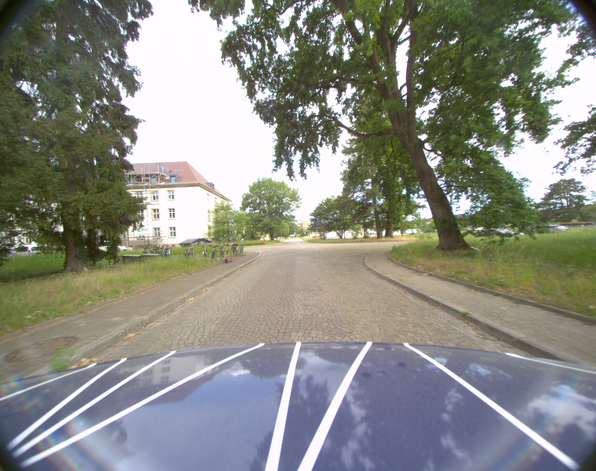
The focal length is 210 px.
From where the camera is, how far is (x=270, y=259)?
15.6 metres

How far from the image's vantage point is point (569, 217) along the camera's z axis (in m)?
75.1

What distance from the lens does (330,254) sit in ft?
55.9

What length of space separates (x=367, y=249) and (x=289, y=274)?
1372cm

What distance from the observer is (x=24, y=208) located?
20.6 feet

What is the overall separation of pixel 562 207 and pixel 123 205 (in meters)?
125

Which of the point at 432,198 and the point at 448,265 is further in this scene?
the point at 432,198

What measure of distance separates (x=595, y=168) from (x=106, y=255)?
3055 centimetres

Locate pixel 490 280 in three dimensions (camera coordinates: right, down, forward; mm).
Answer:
(5243, 1168, 5746)

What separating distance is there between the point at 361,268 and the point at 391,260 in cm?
216

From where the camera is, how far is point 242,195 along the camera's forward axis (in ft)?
188

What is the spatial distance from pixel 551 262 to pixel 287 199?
161ft

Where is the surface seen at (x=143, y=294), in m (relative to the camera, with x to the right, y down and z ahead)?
(-4.89, 1.76, 6.56)

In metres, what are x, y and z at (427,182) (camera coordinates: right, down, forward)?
(6.74, -2.91, 11.03)

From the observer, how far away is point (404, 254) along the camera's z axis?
12523mm

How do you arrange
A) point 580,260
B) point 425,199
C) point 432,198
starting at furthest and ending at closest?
point 425,199
point 432,198
point 580,260

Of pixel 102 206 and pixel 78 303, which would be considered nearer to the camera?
pixel 78 303

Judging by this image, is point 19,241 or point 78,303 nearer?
point 78,303

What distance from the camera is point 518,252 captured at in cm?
1056

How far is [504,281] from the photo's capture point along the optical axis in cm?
558

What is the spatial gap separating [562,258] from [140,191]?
48.2 meters

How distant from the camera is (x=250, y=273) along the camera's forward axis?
1023 cm

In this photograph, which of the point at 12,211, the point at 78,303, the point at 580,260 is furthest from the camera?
the point at 580,260
